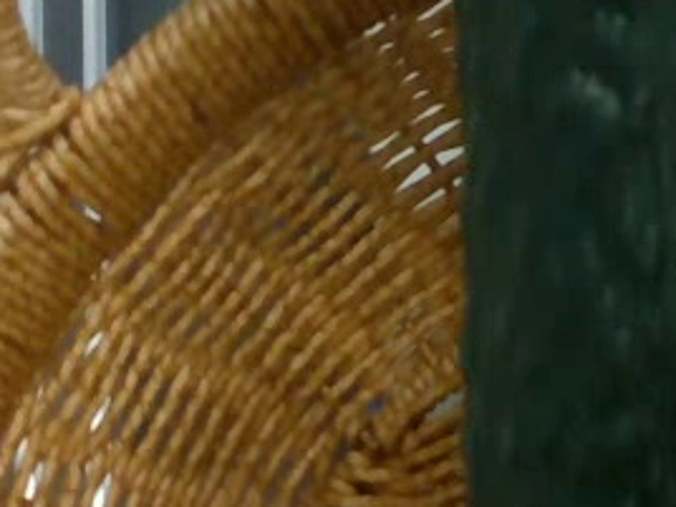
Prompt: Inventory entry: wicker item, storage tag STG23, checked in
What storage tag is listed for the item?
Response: STG23

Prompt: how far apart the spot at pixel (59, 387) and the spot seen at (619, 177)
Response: About 14.3 centimeters.

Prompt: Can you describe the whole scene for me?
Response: A golden-brown wicker piece with a thick wrapped rim fills most of the view, with light showing through gaps in its weave. A blurry, dark green surface with a straight vertical edge covers the right side. A bit of grey background with pale vertical strips shows at the top left.

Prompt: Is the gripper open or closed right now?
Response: I can't tell, because no gripper fingers are clearly visible in this view.

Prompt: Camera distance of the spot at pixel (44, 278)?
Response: About 24.9 centimeters.

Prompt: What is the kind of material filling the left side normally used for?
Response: Making baskets or furniture

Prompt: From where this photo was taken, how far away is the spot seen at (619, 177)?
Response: About 13.6 centimeters.

